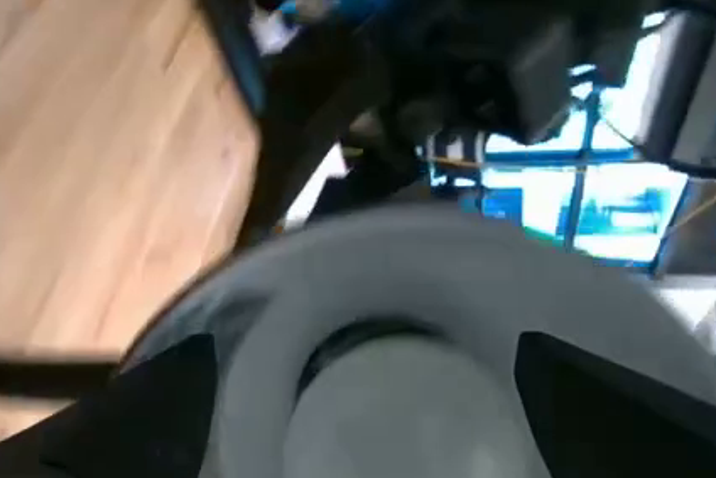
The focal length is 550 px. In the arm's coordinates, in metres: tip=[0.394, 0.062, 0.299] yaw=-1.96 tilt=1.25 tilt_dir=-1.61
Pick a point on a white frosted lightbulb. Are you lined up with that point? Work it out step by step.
White frosted lightbulb: at (402, 421)
Going straight down, the gripper lands: left of the image
Error right in the image ~ 0.031 m
Error up in the image ~ -0.022 m
Image right, in the arm's axes = (cos(yaw), sin(yaw)) = (cos(-1.96), sin(-1.96)) = (-0.379, -0.925)
Image up, in the arm's axes = (-sin(yaw), cos(yaw)) = (0.925, -0.379)
Move = error right * image right + error up * image up = 0.031 * (-0.379, -0.925) + (-0.022) * (0.925, -0.379) = (-0.032, -0.020) m
New position = tip + move = (0.394, 0.062) + (-0.032, -0.020) = (0.362, 0.042) m
Distance to move = sqrt((-0.032)**2 + (-0.020)**2) = 0.038 m
Lined up (within 0.02 m)? 0.038 >= 0.02, so no
